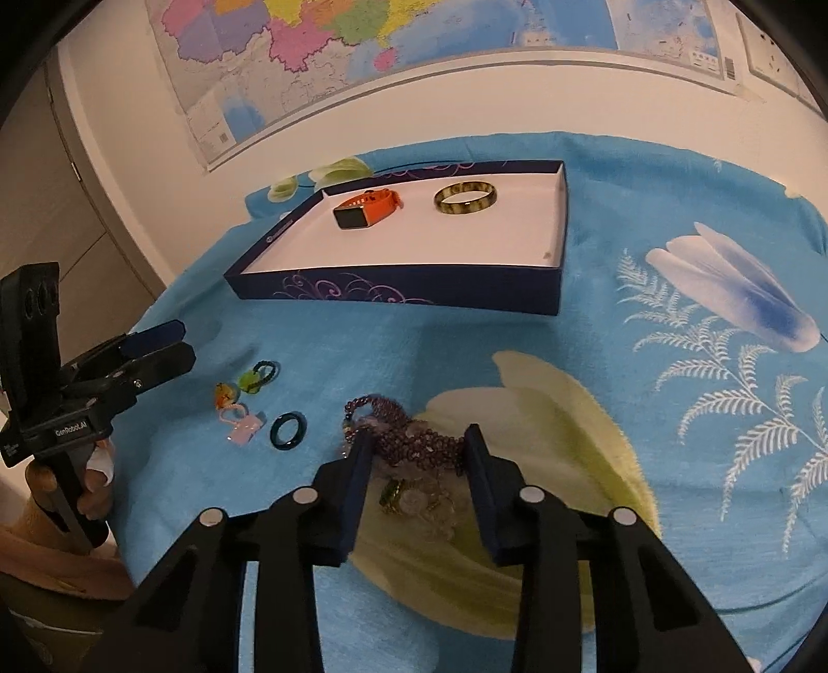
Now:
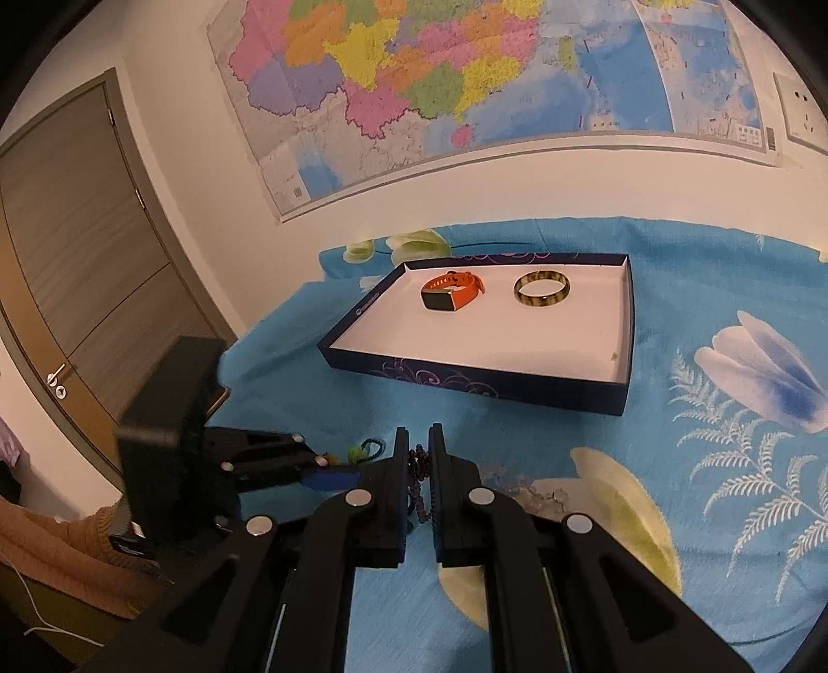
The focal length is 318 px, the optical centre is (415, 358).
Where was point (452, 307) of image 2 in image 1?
[365, 222]
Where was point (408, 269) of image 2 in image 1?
[326, 196]
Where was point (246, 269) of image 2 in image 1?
[179, 227]
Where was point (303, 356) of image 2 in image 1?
[213, 295]
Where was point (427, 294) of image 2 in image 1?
[339, 212]
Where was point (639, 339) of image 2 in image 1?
[577, 239]
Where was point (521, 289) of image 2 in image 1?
[443, 200]
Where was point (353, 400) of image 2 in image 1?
[254, 327]
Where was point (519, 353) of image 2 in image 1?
[433, 257]
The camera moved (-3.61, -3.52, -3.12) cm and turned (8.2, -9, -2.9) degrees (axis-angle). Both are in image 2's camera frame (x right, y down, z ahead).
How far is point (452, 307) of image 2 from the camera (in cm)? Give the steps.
In image 1: (365, 222)
Lens distortion: too large to triangulate
Depth ≈ 33.8 cm
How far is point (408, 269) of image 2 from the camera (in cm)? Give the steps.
In image 1: (326, 196)
Lens distortion: too large to triangulate
Depth ≈ 43.5 cm
